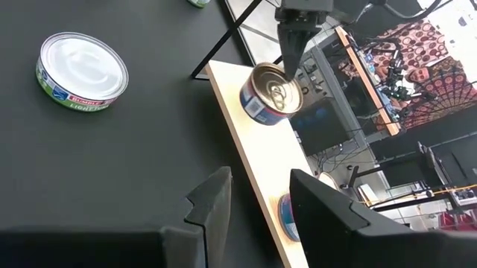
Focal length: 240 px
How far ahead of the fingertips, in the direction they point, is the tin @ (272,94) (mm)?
241 millimeters
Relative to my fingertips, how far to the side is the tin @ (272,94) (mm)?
Right 33 millimeters
